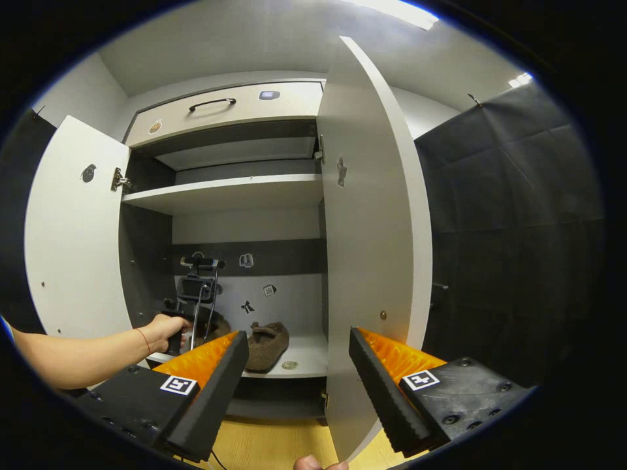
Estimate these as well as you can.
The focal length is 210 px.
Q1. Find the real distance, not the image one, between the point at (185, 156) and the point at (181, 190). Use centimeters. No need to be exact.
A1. Close to 25 cm.

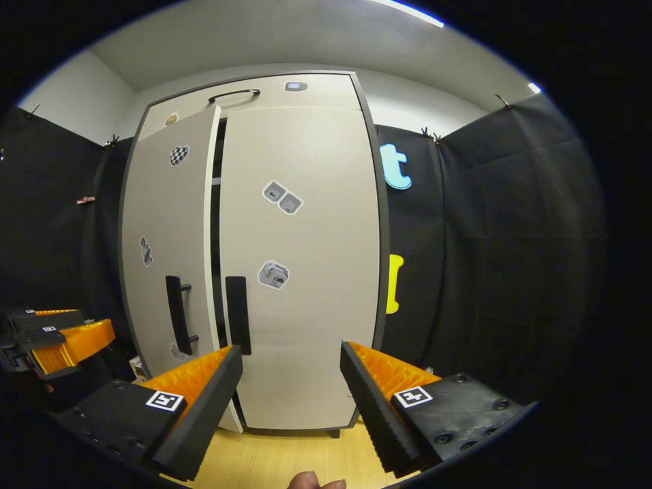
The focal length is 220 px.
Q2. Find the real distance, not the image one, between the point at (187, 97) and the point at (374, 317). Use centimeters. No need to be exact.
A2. Close to 68 cm.

